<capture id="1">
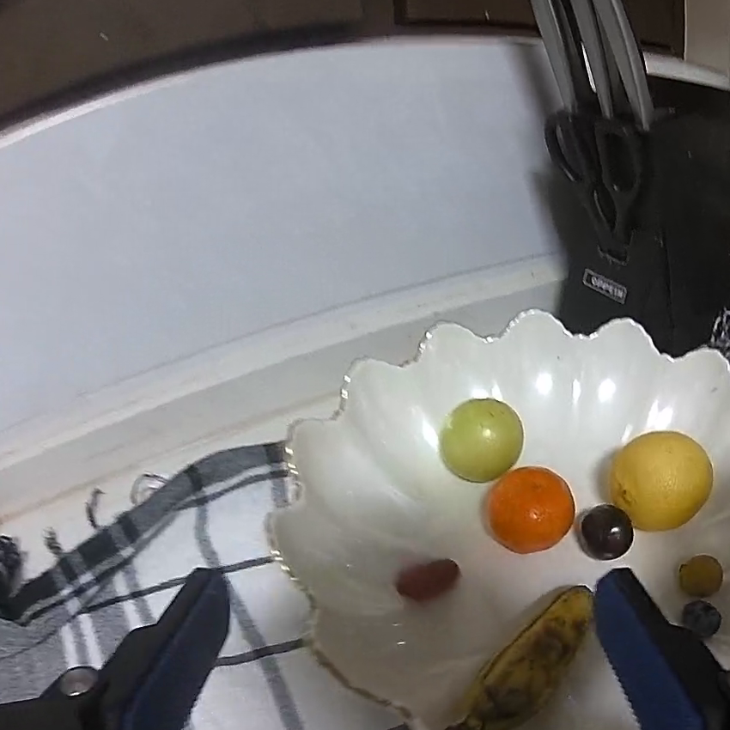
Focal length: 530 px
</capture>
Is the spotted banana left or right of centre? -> Right.
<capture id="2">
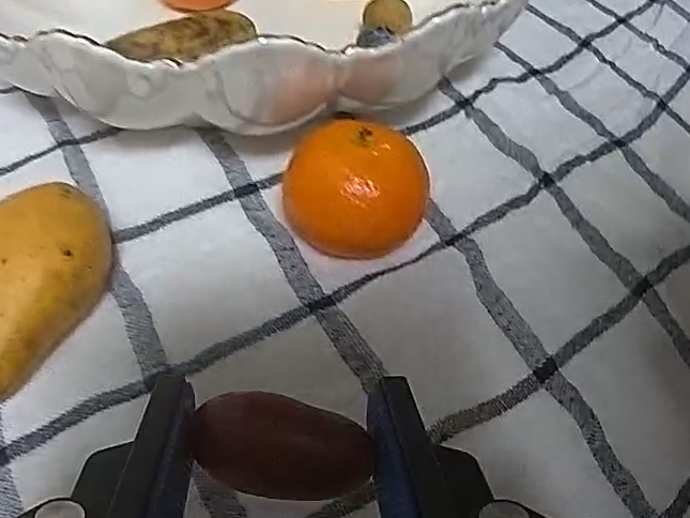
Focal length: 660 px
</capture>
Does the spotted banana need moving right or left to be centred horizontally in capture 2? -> Right.
